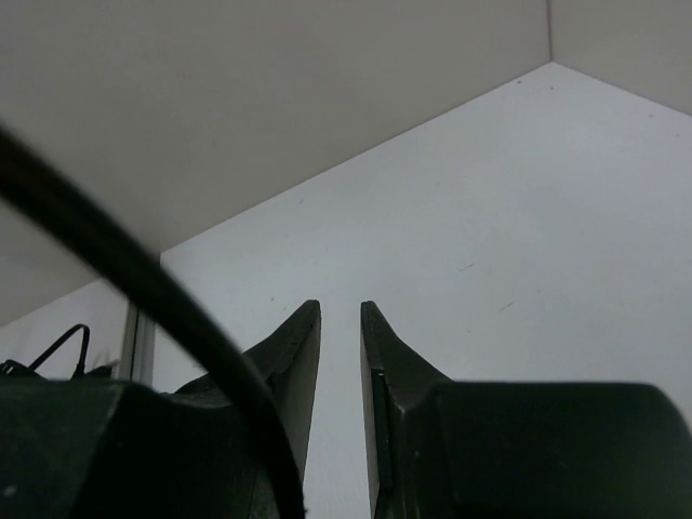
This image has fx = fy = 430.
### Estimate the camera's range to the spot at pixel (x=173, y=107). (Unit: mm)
Approximately 552 mm

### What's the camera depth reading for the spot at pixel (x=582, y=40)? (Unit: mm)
Approximately 592 mm

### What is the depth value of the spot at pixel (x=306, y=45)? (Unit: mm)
Approximately 558 mm

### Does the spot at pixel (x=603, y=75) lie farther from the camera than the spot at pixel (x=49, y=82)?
Yes

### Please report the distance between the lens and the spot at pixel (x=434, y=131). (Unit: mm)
Approximately 644 mm

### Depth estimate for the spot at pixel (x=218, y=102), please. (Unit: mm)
Approximately 565 mm

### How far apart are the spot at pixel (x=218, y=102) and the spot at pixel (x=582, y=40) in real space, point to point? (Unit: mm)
Approximately 513 mm

